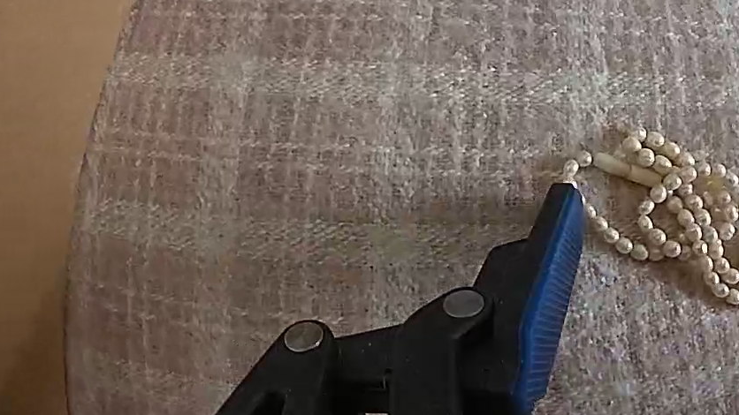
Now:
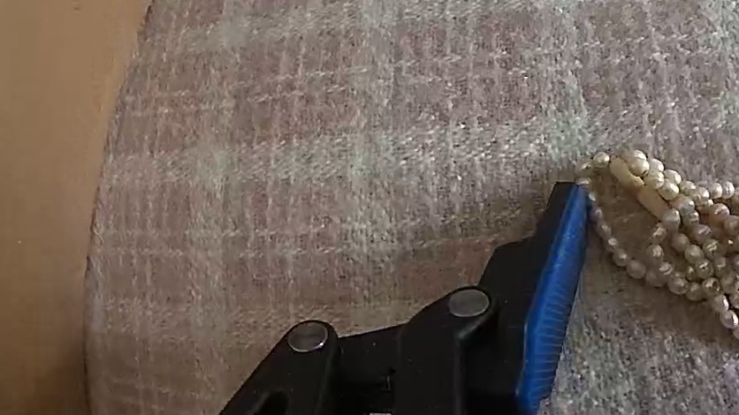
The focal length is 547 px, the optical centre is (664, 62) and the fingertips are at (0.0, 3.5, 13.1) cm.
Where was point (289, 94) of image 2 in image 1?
[326, 16]
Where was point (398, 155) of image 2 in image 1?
[429, 88]
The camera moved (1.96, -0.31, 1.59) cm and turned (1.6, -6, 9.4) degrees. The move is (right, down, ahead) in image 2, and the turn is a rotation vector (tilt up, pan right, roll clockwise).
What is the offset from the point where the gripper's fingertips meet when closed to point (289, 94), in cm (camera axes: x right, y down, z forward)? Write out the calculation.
In image 1: (326, 16)
Lens distortion: too large to triangulate
Estimated depth ≈ 11.4 cm
Right of the camera ≈ -9.5 cm
Down from the camera ≈ 0.8 cm
Offset = (right, down, depth) - fingertips = (-9.5, 0.8, 11.4) - (0.0, 3.5, 13.1) = (-9.5, -2.7, -1.7) cm
Between the fingers? no
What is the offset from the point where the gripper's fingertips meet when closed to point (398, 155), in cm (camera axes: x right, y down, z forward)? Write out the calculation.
In image 1: (429, 88)
Lens distortion: too large to triangulate
Estimated depth ≈ 11.4 cm
Right of the camera ≈ -6.1 cm
Down from the camera ≈ 2.2 cm
Offset = (right, down, depth) - fingertips = (-6.1, 2.2, 11.4) - (0.0, 3.5, 13.1) = (-6.1, -1.3, -1.7) cm
Between the fingers? no
